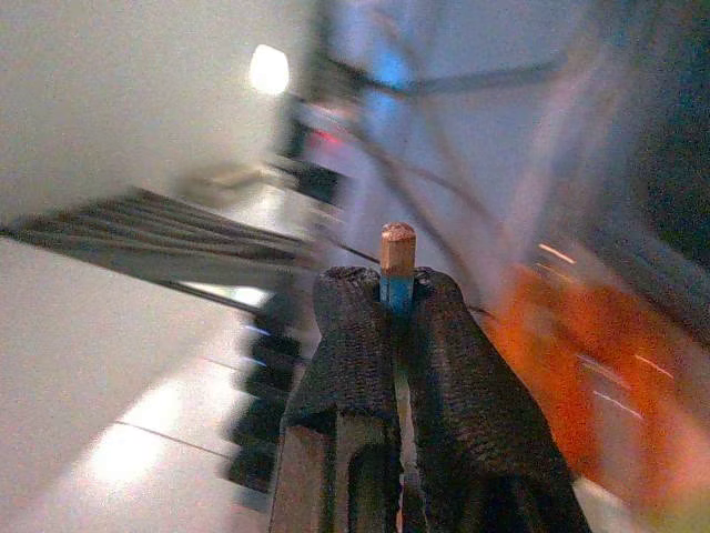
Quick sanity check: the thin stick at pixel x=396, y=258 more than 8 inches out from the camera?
No.
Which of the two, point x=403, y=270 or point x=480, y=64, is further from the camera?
point x=480, y=64
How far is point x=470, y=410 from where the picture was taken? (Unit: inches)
2.4
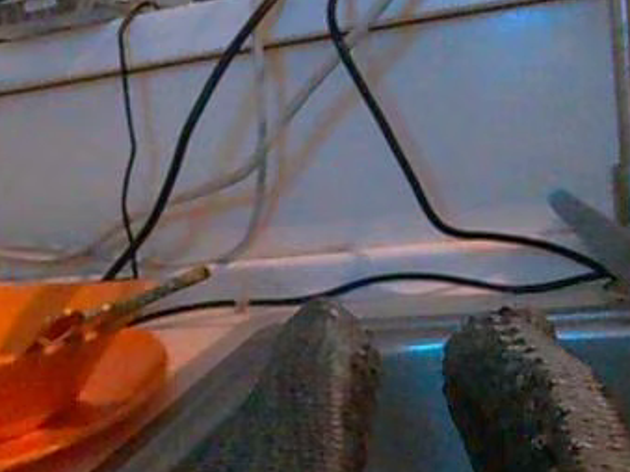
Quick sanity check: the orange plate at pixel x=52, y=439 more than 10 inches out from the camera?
Yes.
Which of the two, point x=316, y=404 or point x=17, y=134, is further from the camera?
point x=17, y=134
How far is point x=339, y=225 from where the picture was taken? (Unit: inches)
22.4
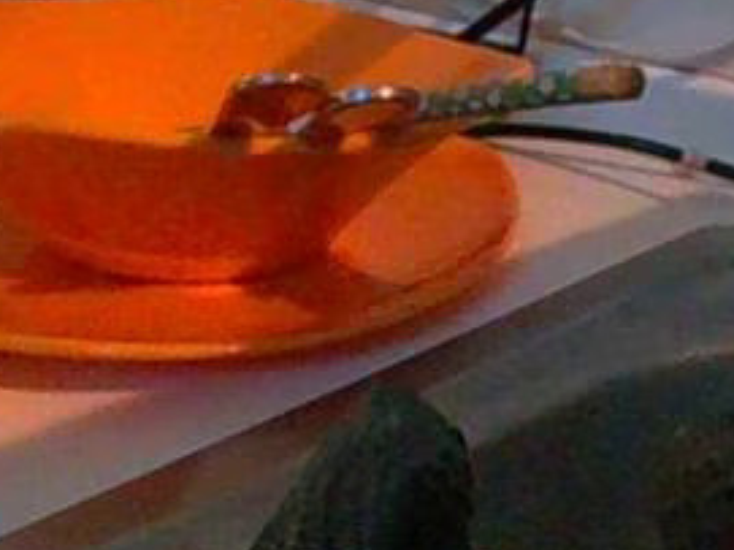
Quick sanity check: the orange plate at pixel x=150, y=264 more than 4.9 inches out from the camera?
Yes.
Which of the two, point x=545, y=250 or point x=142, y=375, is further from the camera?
point x=545, y=250
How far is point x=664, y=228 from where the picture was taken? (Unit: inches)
15.1
